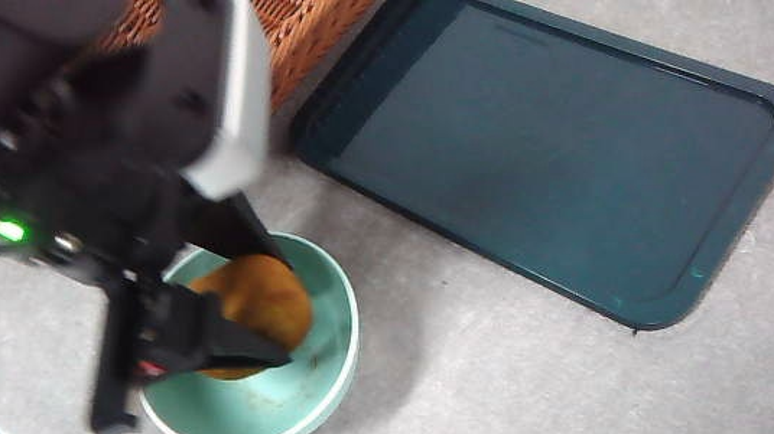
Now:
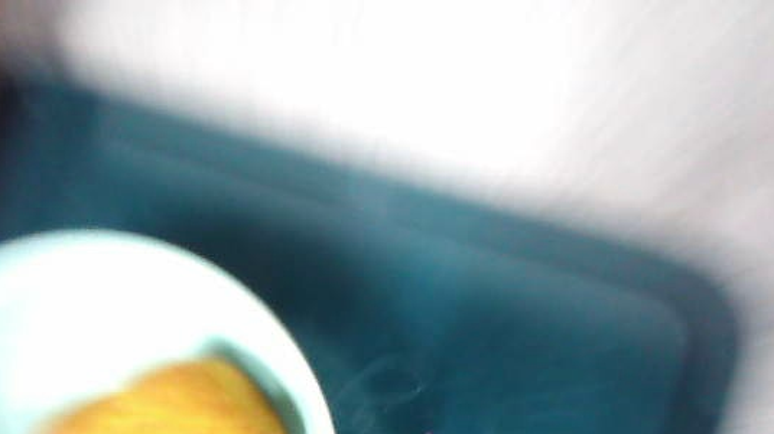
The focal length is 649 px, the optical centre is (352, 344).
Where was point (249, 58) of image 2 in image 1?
out of view
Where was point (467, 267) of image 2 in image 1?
[641, 87]
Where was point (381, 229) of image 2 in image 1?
[599, 66]
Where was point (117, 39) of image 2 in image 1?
out of view
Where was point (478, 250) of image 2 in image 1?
[649, 80]
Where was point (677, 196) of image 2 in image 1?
[762, 73]
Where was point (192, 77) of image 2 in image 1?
out of view
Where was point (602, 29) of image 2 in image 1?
out of view
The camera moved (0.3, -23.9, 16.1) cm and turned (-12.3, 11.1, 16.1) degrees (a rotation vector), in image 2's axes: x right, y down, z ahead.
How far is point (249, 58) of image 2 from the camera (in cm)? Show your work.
Same point in image 1: out of view, so can't triangulate
Estimated depth ≈ 21.5 cm
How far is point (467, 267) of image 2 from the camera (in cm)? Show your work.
Same point in image 1: (641, 87)
Lens distortion: small
With the camera's turn undone = (641, 87) rotated by (12.3, -11.1, -16.1) degrees = (422, -131)
Disparity in y = -131 − 267 = -398 px
Pixels from centre = -131 − 344 = -475 px
Depth = (focal length × move down − pixels from centre × move ahead) ÷ disparity = (649 × (-23.9) − (-475) × 16.1) ÷ (-398) = (-15511.1 − (-7647.5)) ÷ (-398) = -7863.6 ÷ (-398) = 19.8 cm
